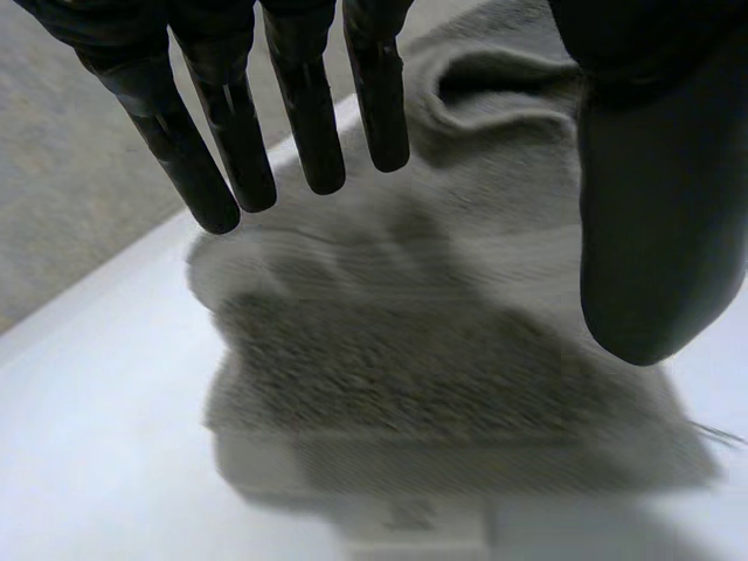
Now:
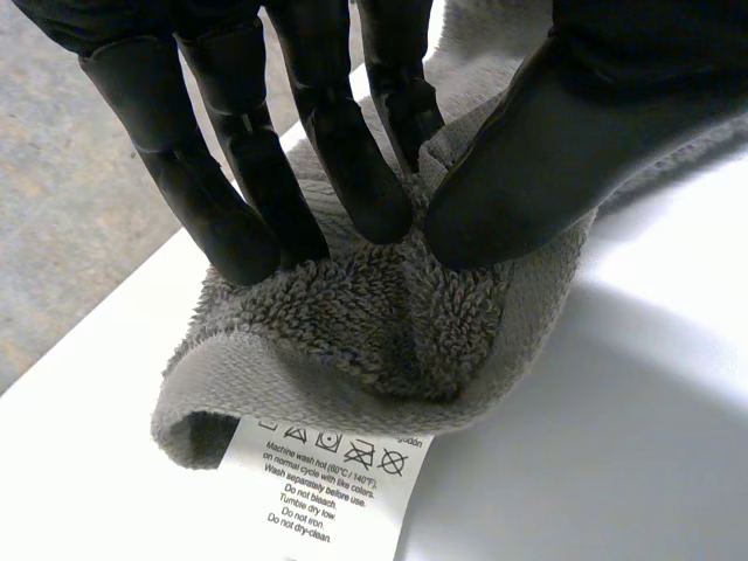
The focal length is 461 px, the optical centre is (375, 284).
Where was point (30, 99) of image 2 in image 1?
[43, 89]
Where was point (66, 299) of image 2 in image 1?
[49, 272]
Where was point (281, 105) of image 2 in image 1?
[271, 121]
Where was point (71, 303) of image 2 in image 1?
[54, 276]
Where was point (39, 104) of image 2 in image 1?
[50, 94]
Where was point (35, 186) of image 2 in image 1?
[36, 166]
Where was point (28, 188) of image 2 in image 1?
[29, 167]
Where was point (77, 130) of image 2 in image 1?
[82, 121]
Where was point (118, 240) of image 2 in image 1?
[106, 224]
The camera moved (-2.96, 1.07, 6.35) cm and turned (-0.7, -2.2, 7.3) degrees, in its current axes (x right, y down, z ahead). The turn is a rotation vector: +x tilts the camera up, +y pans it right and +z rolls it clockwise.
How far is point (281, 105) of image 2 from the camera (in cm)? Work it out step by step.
Same point in image 1: (271, 121)
Lens distortion: small
With the camera's turn undone = (271, 121) rotated by (0.7, 2.2, -7.3) degrees = (269, 129)
Disparity in y = 129 - 105 = 24 px
Pixels from centre = 129 - 284 = -155 px
Depth = (focal length * move down - pixels from centre * move ahead) / disparity = (461 * 1.07 - (-155) * 6.35) / 24 = (493.27 - (-984.25)) / 24 = 1477.52 / 24 = 61.6 cm
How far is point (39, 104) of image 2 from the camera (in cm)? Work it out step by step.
Same point in image 1: (50, 94)
Lens distortion: small
With the camera's turn undone = (50, 94) rotated by (0.7, 2.2, -7.3) degrees = (53, 133)
Disparity in y = 133 - 104 = 29 px
Pixels from centre = 133 - 284 = -151 px
Depth = (focal length * move down - pixels from centre * move ahead) / disparity = (461 * 1.07 - (-151) * 6.35) / 29 = (493.27 - (-958.85)) / 29 = 1452.12 / 29 = 50.1 cm
